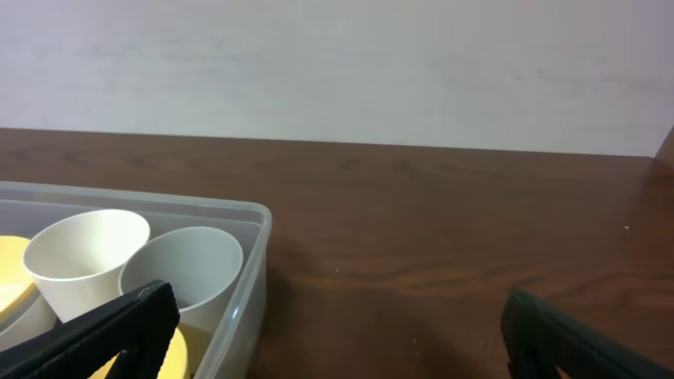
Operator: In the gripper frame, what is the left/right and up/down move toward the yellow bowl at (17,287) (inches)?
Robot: left: 8, down: 3
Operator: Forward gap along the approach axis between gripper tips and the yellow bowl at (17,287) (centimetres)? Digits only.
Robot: 11
